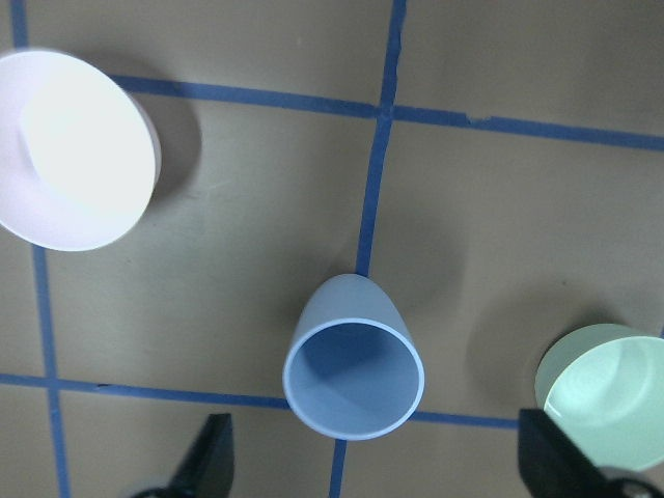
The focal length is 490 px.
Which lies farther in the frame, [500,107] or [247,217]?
[247,217]

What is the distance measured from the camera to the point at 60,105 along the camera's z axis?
0.328 metres

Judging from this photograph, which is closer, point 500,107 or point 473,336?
point 500,107

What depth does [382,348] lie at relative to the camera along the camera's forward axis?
1.179ft

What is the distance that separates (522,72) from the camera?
0.333 metres

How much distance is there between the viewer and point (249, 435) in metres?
0.430

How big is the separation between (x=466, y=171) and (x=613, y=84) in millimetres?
115

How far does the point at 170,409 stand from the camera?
1.390ft

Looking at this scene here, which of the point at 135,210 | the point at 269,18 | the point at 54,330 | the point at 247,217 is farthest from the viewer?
the point at 54,330

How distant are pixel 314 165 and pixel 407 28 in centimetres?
11.1

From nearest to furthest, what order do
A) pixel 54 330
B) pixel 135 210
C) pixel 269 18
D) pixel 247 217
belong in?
1. pixel 269 18
2. pixel 135 210
3. pixel 247 217
4. pixel 54 330

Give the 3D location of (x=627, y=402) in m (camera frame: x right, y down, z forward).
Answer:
(0.242, 0.130, 0.407)

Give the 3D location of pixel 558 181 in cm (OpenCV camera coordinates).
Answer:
(16.3, -5.0, 36.1)

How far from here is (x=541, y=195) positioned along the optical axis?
1.199 feet

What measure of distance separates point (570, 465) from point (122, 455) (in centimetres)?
43.8

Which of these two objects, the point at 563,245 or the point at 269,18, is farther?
the point at 563,245

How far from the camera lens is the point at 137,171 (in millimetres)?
345

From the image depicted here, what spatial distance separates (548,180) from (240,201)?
0.755ft

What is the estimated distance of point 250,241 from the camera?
37.4 centimetres

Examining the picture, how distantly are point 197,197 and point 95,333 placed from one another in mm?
149

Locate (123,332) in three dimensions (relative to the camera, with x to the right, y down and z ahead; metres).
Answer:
(-0.178, 0.070, 0.399)

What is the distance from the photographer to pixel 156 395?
41.8cm

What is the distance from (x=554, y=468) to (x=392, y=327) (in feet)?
0.527
